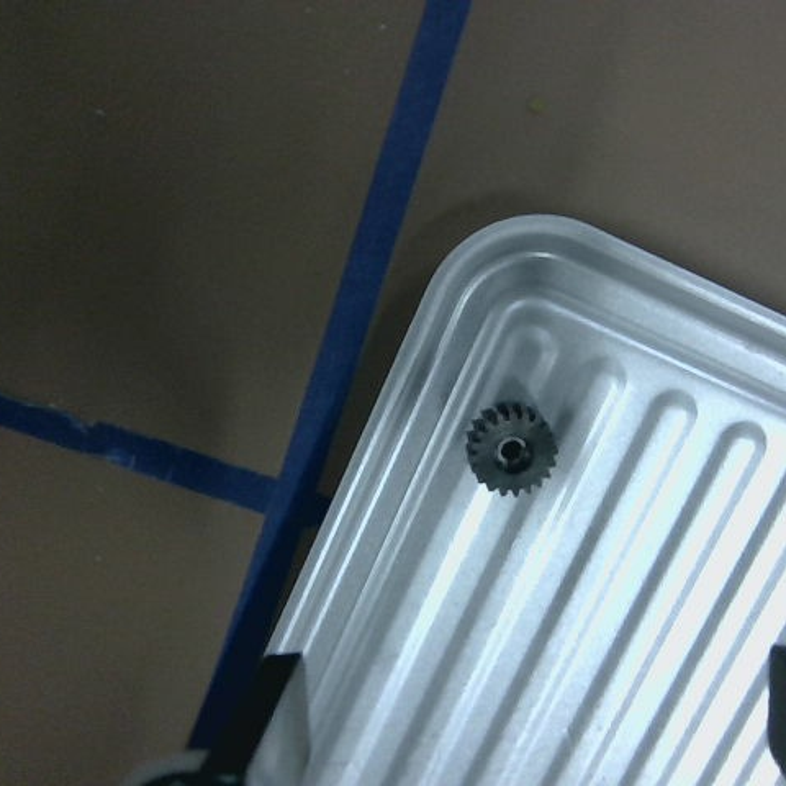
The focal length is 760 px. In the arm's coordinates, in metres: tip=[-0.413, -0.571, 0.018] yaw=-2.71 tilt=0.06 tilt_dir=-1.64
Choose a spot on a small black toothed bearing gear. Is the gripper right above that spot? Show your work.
Small black toothed bearing gear: pixel (511, 446)
Spot straight below the gripper: (518, 602)
Offset right in the picture ≈ -0.001 m
Offset up in the picture ≈ 0.042 m
Picture right, in the arm's axes = (cos(yaw), sin(yaw)) = (cos(-2.71), sin(-2.71)) = (-0.908, -0.418)
Picture up, in the arm's axes = (-sin(yaw), cos(yaw)) = (0.418, -0.908)
Move = offset right × picture right + offset up × picture up = -0.001 × (-0.908, -0.418) + 0.042 × (0.418, -0.908) = (0.018, -0.038) m
New position = tip + move = (-0.413, -0.571) + (0.018, -0.038) = (-0.395, -0.609) m
Length of the move = √(0.018² + (-0.038)²) = 0.042 m
Lined up (within 0.02 m)? 0.042 ≥ 0.02, so no
